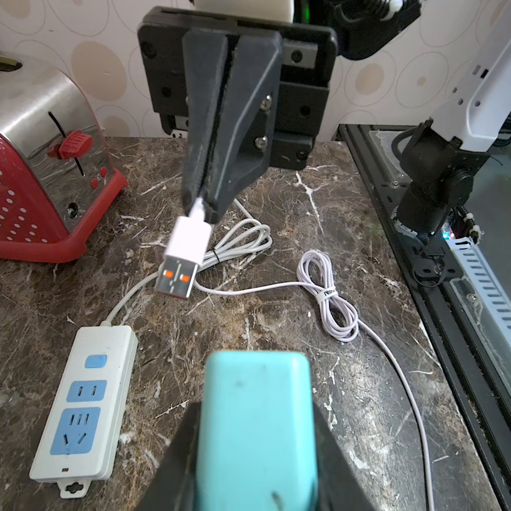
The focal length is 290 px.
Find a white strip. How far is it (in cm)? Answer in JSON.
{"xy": [83, 404], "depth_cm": 27.1}
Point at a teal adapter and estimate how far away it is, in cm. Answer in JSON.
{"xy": [256, 418], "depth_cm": 6.5}
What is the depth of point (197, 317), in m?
0.36
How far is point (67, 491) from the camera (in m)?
0.25
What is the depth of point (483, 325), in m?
0.37
